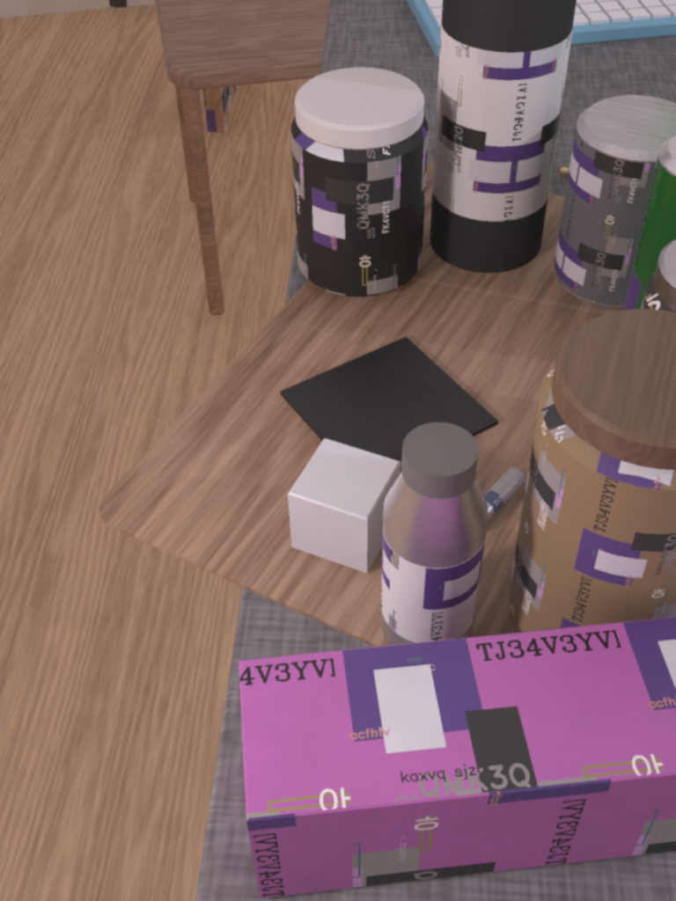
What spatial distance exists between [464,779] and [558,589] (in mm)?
105

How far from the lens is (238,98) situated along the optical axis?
8.122 ft

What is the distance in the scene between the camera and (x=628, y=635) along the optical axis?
0.414 metres

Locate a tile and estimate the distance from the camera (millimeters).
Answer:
(385, 400), 606 millimeters

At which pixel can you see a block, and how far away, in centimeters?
[341,504], 49.9 centimeters

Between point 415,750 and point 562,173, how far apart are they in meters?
0.524

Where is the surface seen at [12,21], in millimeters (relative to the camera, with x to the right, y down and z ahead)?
(-862, -1137, 2793)

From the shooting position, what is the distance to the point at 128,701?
134.8cm

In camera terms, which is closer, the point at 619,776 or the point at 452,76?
the point at 619,776

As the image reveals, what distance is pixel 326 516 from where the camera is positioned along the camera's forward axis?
0.504 m

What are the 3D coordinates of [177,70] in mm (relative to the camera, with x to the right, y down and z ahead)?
(-241, -569, 1580)

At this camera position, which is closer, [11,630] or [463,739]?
[463,739]

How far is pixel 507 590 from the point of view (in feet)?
1.686

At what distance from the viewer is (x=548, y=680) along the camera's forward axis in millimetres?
400

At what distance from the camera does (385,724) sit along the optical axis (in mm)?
388

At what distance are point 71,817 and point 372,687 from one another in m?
0.965

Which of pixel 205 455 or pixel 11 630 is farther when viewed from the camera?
pixel 11 630

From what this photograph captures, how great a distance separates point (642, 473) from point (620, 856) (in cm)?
15.7

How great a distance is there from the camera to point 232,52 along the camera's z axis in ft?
5.300
